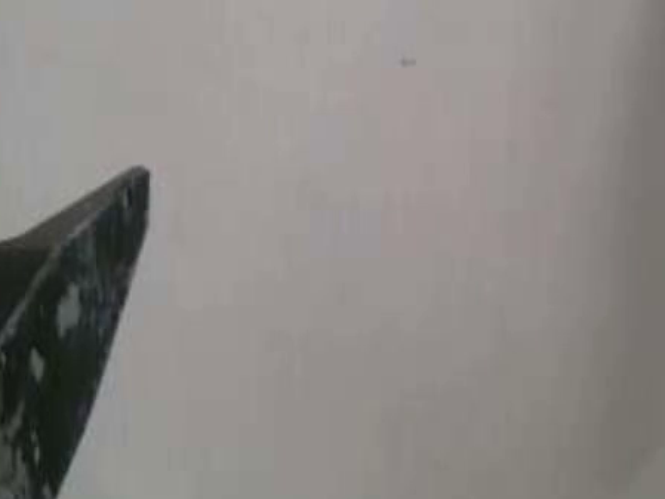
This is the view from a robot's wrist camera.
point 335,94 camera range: 41.9 centimeters
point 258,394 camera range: 46.5 centimeters
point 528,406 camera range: 44.5 centimeters
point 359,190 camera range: 43.0 centimeters
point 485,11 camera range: 39.9 centimeters
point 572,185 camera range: 41.3 centimeters
